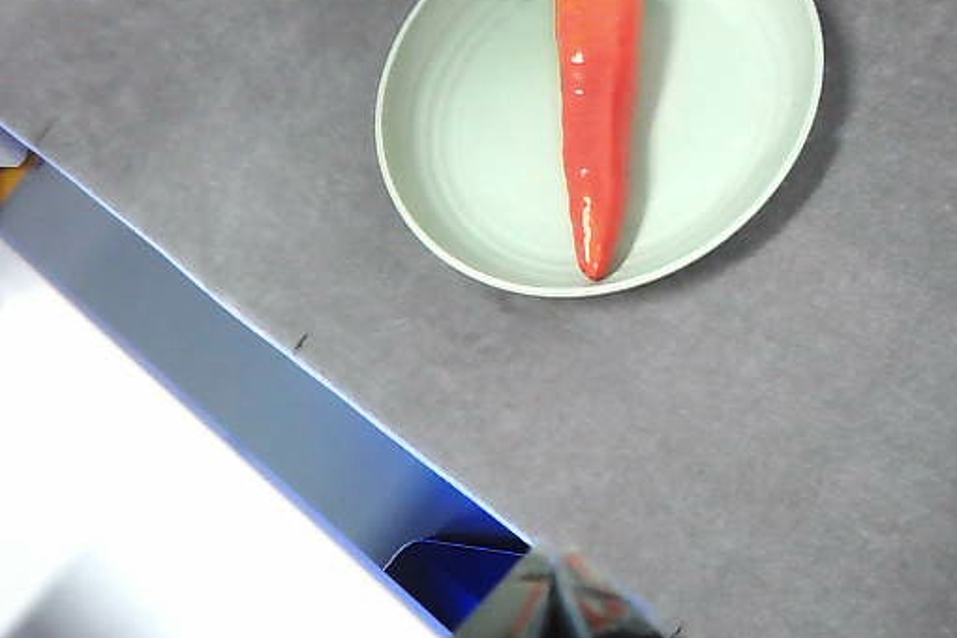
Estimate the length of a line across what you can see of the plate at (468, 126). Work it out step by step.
True span ≈ 19.2 cm
Opposite edges: (376, 126), (809, 126)
Span in the image = 809 − 376 = 433 px
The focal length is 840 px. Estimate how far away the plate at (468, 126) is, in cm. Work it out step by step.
Depth = focal length × true span ÷ span in the image = 840 × 19.2 ÷ 433 = 37.2 cm
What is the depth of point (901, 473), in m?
0.321
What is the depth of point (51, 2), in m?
0.501
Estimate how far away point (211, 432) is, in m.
0.399
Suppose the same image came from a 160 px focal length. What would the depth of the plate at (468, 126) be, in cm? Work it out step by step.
Depth = focal length × true span ÷ span in the image = 160 × 19.2 ÷ 433 = 7.1 cm
